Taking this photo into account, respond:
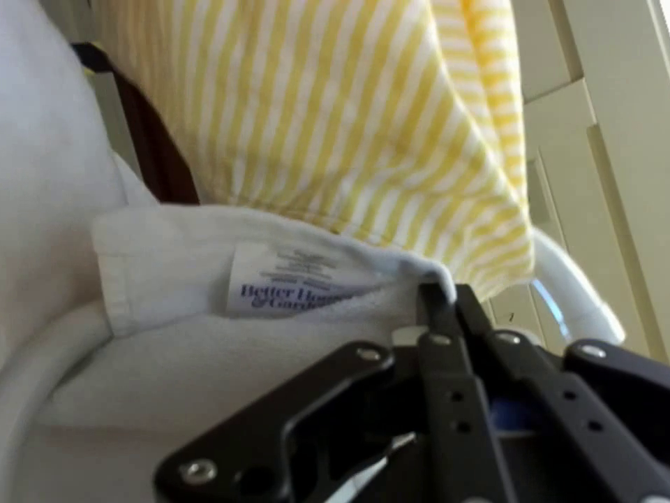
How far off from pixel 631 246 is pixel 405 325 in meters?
0.801

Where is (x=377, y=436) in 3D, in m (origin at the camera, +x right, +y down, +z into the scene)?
(0.010, 0.044, 0.122)

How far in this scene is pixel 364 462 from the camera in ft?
0.386

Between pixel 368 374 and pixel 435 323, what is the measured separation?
0.111ft

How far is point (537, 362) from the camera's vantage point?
114 millimetres

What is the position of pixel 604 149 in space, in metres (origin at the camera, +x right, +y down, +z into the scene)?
(0.436, -0.166, 0.813)

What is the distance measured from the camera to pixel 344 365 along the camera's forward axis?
11.5 cm

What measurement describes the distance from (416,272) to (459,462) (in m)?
0.090

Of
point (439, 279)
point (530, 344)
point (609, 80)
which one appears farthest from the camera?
point (609, 80)

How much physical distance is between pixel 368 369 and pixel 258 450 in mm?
33

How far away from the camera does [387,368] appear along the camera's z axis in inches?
4.61

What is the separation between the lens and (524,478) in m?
0.084

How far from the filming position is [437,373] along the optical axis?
106 millimetres

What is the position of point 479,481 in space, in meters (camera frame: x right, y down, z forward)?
(0.021, 0.033, 0.073)

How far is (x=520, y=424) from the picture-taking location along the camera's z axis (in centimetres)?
10.4

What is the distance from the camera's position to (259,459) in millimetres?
88

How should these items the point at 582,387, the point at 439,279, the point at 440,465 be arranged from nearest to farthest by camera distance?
the point at 440,465
the point at 582,387
the point at 439,279

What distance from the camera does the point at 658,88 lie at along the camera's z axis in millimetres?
767

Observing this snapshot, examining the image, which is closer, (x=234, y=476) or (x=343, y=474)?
(x=234, y=476)

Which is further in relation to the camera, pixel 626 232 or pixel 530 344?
pixel 626 232

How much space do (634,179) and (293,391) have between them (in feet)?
2.810

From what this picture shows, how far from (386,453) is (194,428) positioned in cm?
6.4
